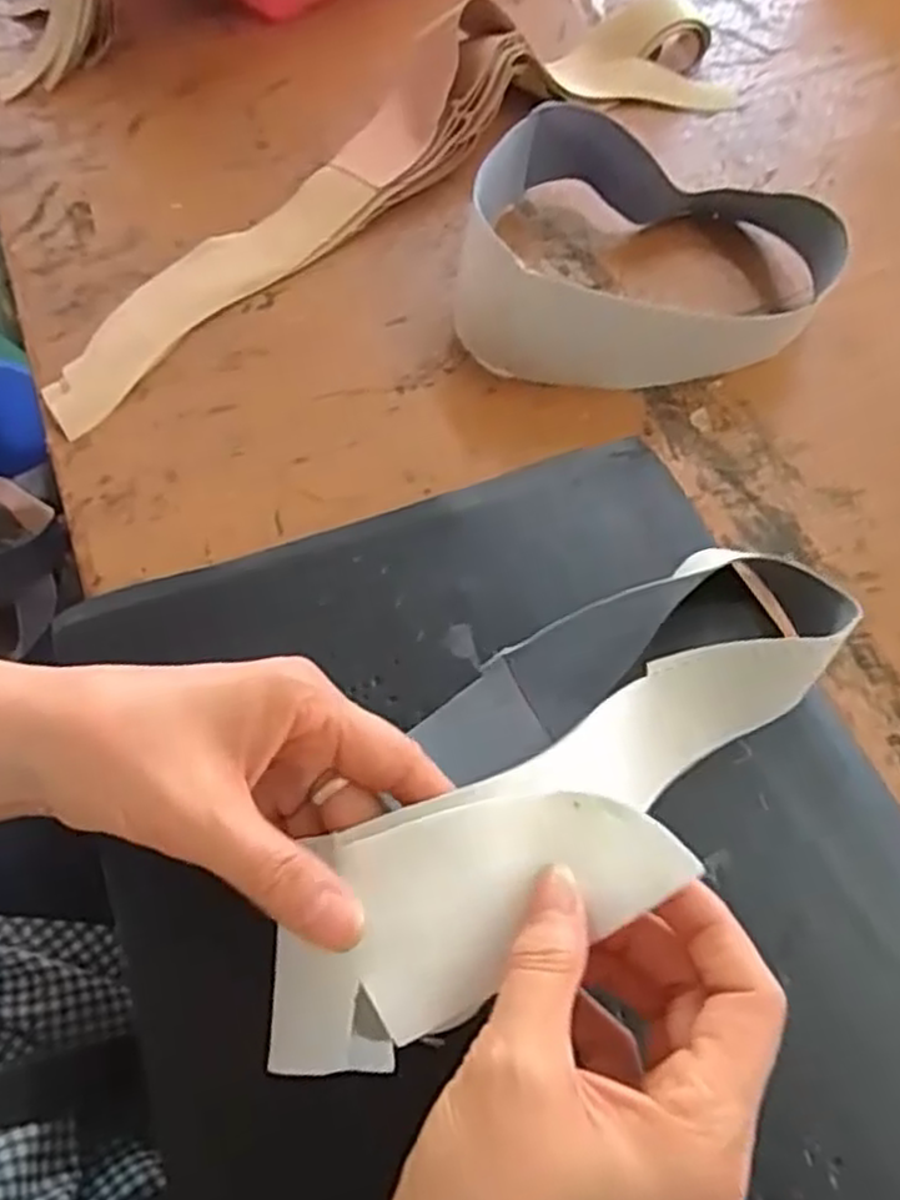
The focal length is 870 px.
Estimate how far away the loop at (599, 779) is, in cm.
31.9
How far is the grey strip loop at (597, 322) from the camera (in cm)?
51.7
